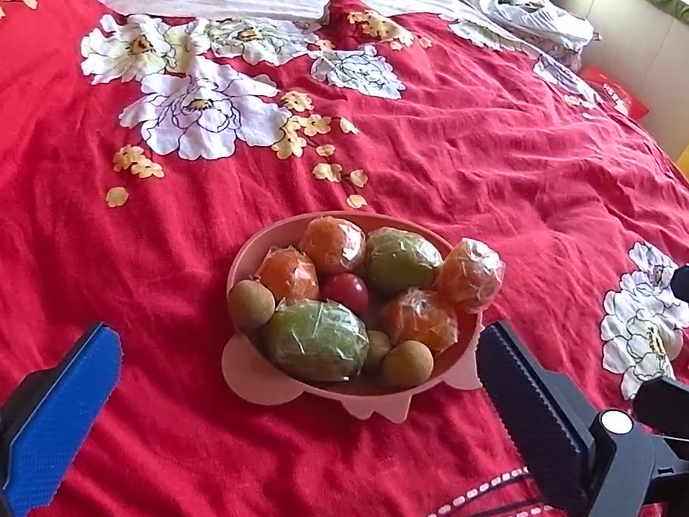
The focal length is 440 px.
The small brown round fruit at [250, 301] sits twenty-three centimetres from the camera.
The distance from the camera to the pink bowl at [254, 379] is twenty-two centimetres.
